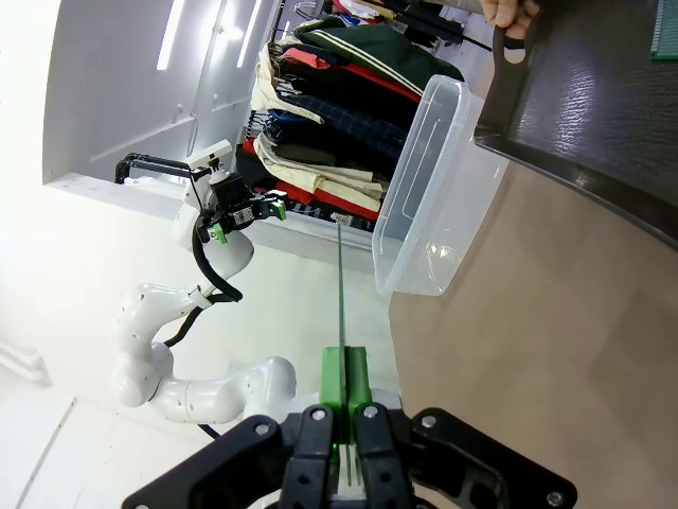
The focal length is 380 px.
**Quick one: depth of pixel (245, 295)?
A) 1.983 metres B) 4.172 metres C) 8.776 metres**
A

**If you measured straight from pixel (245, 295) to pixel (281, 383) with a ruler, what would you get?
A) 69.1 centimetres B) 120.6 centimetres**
B

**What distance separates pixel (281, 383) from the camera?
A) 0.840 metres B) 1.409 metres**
A

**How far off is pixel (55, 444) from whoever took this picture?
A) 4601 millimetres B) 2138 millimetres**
B

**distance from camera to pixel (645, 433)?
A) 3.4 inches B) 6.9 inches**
B

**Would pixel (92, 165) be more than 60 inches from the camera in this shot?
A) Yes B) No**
A

